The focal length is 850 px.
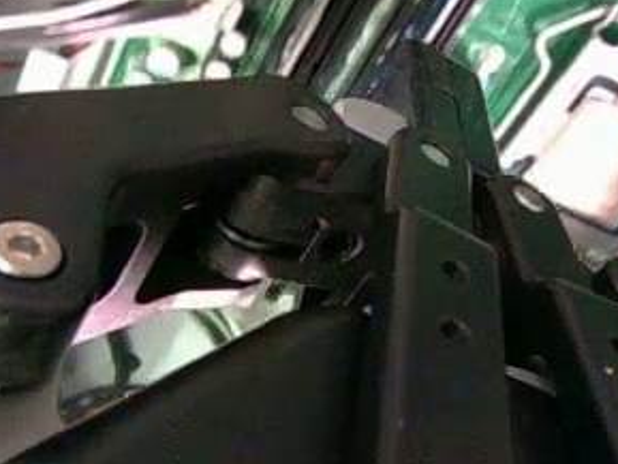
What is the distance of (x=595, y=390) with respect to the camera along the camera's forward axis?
8.8 cm

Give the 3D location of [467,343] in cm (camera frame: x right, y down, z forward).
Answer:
(1.6, 1.1, 8.5)

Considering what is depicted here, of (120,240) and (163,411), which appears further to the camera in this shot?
(120,240)

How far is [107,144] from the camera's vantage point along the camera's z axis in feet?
0.31

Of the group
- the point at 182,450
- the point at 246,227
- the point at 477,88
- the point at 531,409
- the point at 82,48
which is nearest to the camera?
the point at 182,450

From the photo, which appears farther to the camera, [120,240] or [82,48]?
[82,48]

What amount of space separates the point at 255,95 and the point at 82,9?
0.05 metres

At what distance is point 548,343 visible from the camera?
100 mm

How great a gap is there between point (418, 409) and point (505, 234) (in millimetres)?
51

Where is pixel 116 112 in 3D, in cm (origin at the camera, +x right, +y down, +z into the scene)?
(-2.2, -1.4, 10.0)

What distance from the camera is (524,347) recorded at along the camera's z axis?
0.343ft

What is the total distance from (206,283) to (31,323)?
0.137 ft

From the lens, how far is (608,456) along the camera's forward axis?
0.08m

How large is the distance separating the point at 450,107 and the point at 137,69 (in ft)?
0.29

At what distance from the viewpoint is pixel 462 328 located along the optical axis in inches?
3.42

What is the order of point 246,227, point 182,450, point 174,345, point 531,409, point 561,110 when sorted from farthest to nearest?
point 174,345
point 561,110
point 246,227
point 531,409
point 182,450

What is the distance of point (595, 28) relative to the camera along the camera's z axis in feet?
0.61

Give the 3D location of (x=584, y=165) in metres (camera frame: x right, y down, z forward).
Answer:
(0.069, -0.017, 0.207)

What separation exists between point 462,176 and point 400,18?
0.08m

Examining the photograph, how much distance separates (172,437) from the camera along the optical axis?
7.0 centimetres

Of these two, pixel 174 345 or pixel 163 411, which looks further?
pixel 174 345

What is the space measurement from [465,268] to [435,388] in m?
0.02

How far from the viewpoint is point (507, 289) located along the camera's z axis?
113 millimetres
